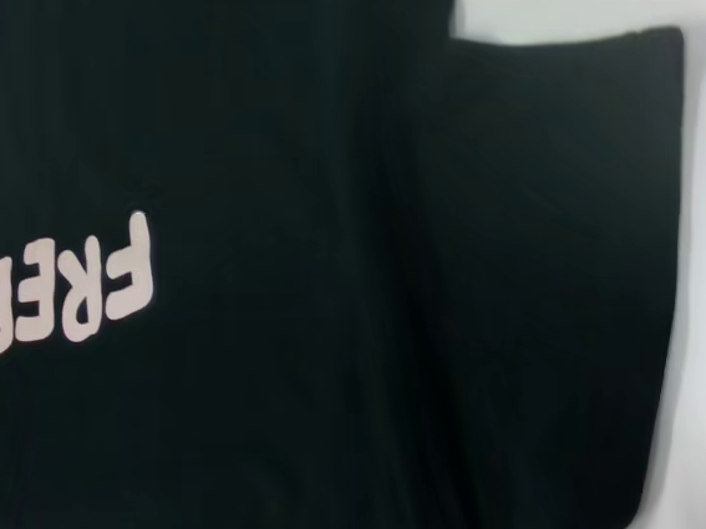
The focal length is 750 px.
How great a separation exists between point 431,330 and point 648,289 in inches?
2.81

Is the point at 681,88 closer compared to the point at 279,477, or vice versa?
the point at 681,88

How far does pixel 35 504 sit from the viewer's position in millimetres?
373

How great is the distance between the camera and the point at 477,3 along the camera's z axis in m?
0.26

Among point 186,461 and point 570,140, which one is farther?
point 186,461

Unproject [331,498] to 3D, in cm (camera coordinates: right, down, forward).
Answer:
(-0.7, 8.3, 26.6)

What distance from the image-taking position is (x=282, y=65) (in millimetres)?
316

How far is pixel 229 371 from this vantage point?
307 mm

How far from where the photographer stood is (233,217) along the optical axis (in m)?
0.32

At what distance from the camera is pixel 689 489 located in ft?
0.66

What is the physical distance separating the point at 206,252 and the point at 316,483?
0.11 meters

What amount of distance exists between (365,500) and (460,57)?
0.16m

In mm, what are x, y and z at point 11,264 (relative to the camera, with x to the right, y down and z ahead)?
(-187, 0, 422)

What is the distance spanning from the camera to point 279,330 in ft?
0.96

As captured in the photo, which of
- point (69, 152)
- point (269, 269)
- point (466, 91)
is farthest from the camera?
point (69, 152)

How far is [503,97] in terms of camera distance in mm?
251

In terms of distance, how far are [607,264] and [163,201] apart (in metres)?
0.21

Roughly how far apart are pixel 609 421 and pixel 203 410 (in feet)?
0.55

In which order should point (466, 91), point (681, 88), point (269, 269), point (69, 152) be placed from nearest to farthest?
point (681, 88) → point (466, 91) → point (269, 269) → point (69, 152)

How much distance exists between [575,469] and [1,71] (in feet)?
1.33

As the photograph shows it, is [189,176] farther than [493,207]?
Yes

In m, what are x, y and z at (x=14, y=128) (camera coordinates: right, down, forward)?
(-0.194, -0.078, 0.442)

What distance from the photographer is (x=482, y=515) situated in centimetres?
23.3
